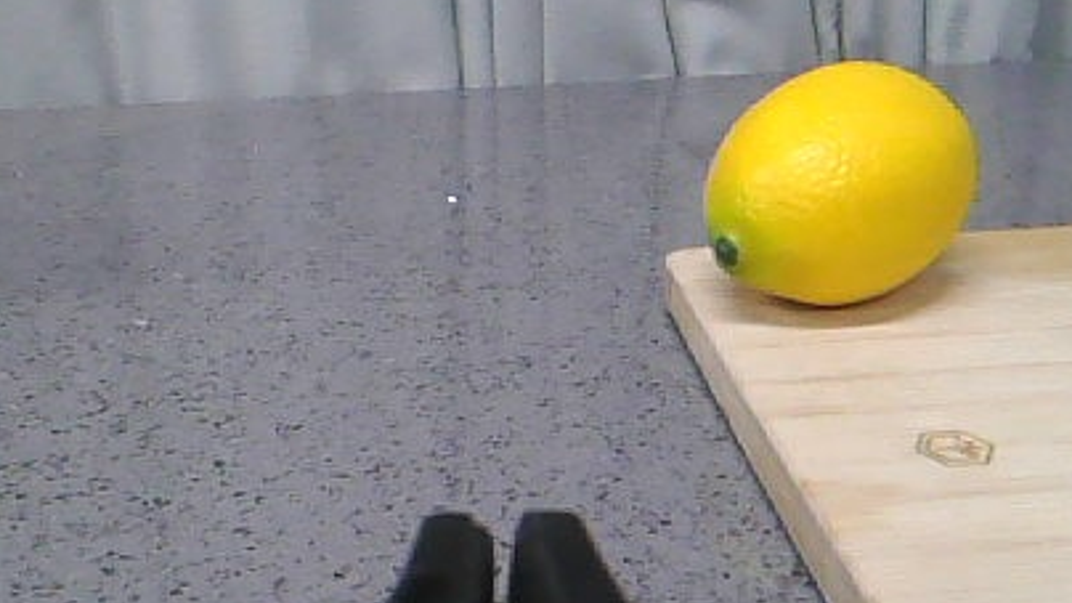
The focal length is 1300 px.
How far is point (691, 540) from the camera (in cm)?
30.4
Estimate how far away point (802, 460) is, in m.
0.30
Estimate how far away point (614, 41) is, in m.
0.73
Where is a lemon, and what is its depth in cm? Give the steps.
Location: (839, 181)
Endpoints: (707, 183), (975, 183)
Apparent size = 975 − 707 = 268 px
Actual size ≈ 7.5 cm
Depth = focal length × actual size / apparent size = 1300 × 7.5 / 268 = 36.4 cm
